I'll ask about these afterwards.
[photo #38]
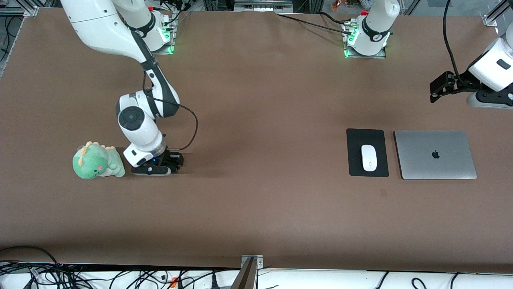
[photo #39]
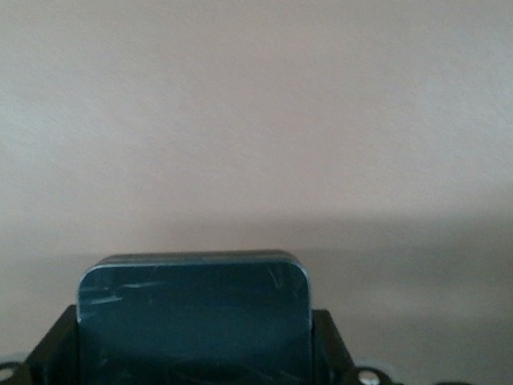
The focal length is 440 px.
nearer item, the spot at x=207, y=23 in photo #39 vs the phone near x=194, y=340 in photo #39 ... The phone near x=194, y=340 in photo #39.
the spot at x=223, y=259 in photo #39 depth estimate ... 0.139 metres.
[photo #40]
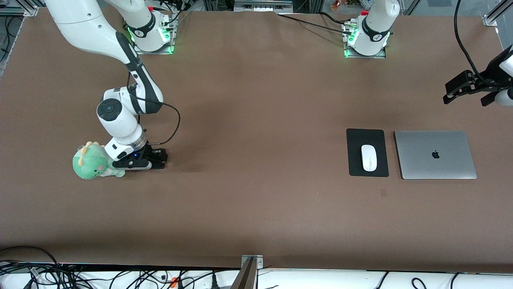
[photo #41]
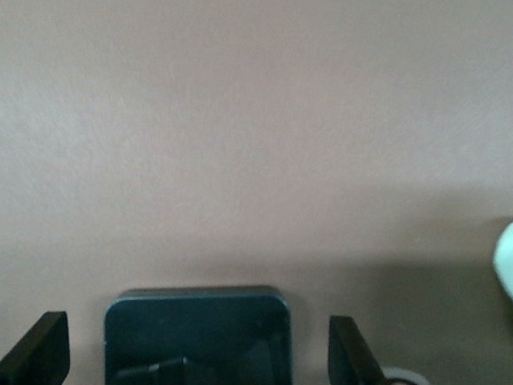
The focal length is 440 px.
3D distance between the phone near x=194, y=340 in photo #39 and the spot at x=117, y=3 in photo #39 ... 0.146 metres.
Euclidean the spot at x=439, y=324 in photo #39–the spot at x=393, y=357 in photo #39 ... 0.025 metres.
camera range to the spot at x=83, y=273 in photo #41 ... 0.184 metres.
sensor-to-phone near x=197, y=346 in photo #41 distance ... 0.183 metres.
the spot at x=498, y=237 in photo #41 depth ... 0.197 metres.
